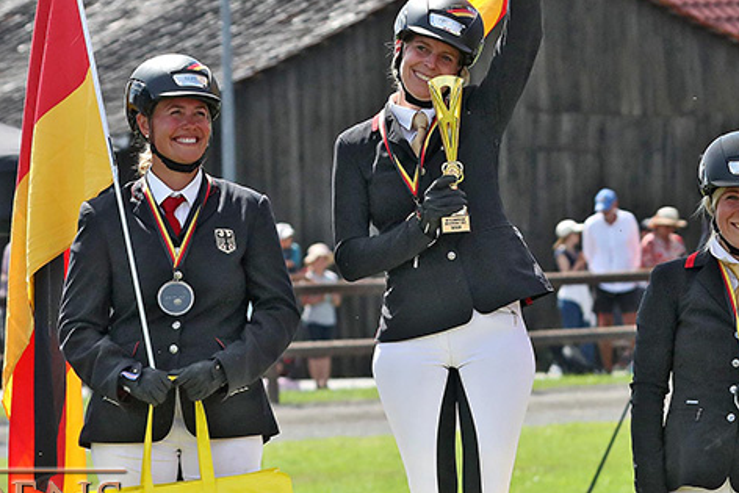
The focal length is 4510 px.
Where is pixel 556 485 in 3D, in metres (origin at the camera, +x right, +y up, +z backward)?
(1.43, -1.83, -34.46)

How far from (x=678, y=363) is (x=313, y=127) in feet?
162

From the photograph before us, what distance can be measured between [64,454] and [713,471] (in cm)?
329

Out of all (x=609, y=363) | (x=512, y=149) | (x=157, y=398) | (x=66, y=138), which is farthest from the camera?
(x=512, y=149)

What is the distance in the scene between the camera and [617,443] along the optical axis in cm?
4001

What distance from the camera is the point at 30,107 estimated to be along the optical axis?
52.3 ft

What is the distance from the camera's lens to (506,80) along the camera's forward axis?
14.4 metres

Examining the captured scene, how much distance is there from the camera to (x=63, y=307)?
45.3 ft

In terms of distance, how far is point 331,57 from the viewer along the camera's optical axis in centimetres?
6274

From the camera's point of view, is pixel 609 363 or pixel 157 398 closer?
pixel 157 398

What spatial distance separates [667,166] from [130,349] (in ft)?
177

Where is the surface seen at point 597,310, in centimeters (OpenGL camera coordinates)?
(255, -72, -5045)

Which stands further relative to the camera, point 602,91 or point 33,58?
point 602,91

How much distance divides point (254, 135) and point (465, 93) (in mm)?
48333

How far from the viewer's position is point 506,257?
14131mm

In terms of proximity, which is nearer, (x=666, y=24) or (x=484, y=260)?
(x=484, y=260)

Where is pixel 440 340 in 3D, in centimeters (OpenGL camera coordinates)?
(22, -29, -1400)

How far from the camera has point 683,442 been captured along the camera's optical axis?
13.7 meters

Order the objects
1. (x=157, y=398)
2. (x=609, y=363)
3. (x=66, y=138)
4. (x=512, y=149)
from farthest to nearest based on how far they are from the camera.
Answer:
(x=512, y=149), (x=609, y=363), (x=66, y=138), (x=157, y=398)

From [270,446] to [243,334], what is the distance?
954 inches

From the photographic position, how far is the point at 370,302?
5026 cm

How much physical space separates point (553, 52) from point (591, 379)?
1669cm

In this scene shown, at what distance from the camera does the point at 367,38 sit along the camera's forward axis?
62723mm
